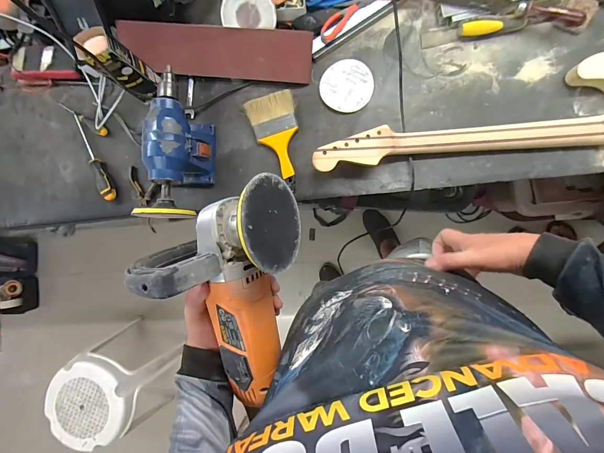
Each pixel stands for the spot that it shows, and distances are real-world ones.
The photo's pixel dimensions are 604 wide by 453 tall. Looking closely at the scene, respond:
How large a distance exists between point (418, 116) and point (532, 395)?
0.606 meters

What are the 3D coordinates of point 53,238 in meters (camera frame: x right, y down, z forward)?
(-1.312, 0.065, 1.619)

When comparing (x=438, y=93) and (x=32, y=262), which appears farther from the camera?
(x=32, y=262)

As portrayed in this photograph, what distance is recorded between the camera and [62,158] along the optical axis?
0.812 meters

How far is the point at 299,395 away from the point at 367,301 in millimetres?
118

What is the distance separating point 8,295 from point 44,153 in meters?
1.440

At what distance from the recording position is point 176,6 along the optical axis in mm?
721

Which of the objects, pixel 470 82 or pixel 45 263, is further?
pixel 45 263

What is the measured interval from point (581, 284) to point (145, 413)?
4.796 feet

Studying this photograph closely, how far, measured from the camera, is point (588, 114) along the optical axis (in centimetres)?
60.8

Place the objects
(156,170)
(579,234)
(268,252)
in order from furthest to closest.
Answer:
(579,234), (156,170), (268,252)

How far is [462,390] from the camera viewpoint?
19.7 centimetres

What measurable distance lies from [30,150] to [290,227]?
0.862 m

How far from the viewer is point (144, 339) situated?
5.145 feet

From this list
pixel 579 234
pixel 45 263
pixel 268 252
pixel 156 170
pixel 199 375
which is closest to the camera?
pixel 268 252

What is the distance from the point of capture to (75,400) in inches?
44.35

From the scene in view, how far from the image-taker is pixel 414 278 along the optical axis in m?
0.361

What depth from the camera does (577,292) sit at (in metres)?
0.352

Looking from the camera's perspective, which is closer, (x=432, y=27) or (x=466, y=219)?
(x=432, y=27)

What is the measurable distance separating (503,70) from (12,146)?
48.14 inches

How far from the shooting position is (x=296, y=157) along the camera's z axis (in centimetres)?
69.4

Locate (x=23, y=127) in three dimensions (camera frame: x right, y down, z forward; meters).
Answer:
(-0.758, -0.270, 0.835)

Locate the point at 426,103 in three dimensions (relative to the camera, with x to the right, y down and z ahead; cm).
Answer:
(27.0, -26.5, 66.2)
